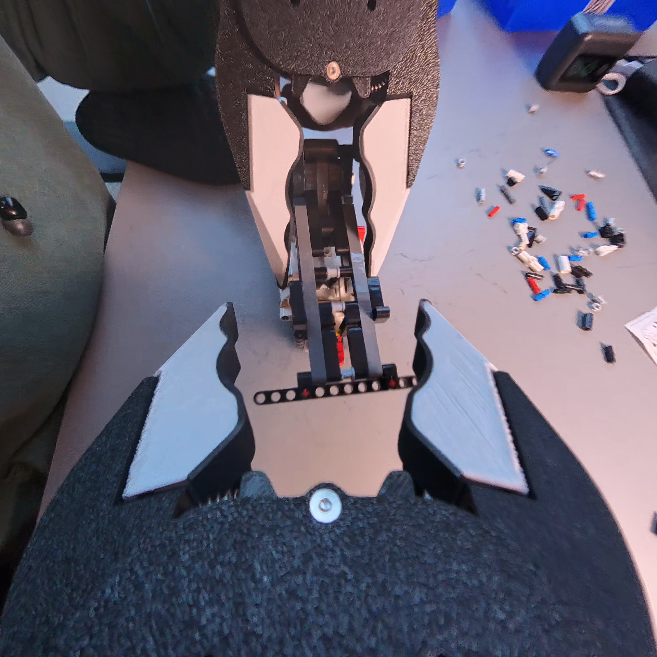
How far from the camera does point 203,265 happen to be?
24.0 cm

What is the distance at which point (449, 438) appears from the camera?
68 millimetres

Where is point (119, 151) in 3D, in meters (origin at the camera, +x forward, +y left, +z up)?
(0.261, 0.198, 0.168)

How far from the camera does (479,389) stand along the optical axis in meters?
0.082

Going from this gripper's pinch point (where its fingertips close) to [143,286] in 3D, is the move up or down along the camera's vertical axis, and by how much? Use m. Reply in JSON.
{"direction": "up", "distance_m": 0.021}

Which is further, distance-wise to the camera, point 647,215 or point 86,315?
point 647,215

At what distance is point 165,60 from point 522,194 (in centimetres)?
36.7

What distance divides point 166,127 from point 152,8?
78 mm

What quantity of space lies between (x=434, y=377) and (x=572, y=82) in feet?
1.706

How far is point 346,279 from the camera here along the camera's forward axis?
0.178 m

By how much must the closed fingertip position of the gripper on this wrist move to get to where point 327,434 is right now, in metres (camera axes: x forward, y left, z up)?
(0.052, 0.001, -0.093)

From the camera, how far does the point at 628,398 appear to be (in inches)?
9.31

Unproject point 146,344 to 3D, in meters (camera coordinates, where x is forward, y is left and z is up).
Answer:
(0.213, 0.140, -0.012)

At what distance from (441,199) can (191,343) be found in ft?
0.956

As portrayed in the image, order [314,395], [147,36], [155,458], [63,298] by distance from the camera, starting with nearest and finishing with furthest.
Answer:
1. [155,458]
2. [314,395]
3. [63,298]
4. [147,36]

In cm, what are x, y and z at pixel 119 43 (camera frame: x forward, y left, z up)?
(22.0, 16.6, 22.7)

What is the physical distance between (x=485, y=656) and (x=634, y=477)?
0.953 ft

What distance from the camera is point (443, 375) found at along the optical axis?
8.7cm

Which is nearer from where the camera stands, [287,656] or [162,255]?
[287,656]

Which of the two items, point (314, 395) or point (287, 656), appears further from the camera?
point (314, 395)

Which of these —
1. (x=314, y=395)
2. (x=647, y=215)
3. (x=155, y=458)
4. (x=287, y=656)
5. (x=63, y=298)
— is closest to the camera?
(x=287, y=656)

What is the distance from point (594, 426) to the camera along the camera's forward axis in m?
0.226

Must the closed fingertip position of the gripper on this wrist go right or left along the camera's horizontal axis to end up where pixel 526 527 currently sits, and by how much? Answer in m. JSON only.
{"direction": "right", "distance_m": 0.038}

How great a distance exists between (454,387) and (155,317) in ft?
0.740

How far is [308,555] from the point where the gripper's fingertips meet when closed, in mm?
119

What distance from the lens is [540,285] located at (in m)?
0.267

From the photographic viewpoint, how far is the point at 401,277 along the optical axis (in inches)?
10.06
